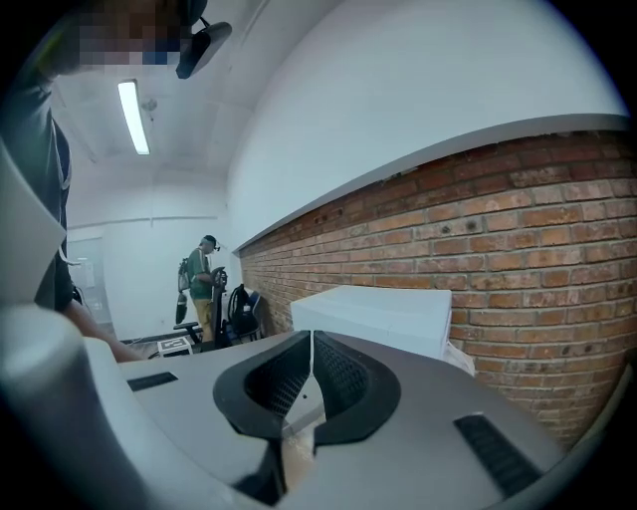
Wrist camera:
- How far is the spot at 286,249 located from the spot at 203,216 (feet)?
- 7.6 feet
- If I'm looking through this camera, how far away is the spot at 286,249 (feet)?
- 4.1 feet
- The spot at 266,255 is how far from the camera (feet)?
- 5.2 feet
